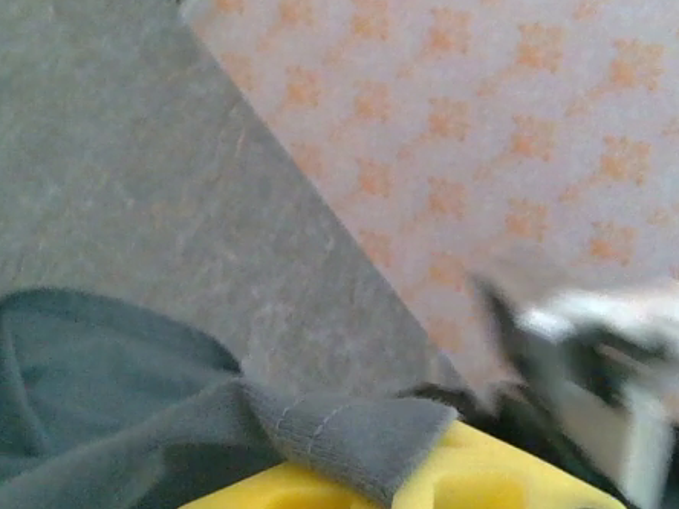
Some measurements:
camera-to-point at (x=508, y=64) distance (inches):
23.6
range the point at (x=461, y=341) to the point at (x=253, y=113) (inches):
15.0
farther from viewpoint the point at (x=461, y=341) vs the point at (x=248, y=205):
point at (x=461, y=341)
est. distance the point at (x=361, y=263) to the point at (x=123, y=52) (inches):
13.1
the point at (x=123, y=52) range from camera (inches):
23.8
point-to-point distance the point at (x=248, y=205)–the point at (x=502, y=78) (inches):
11.6
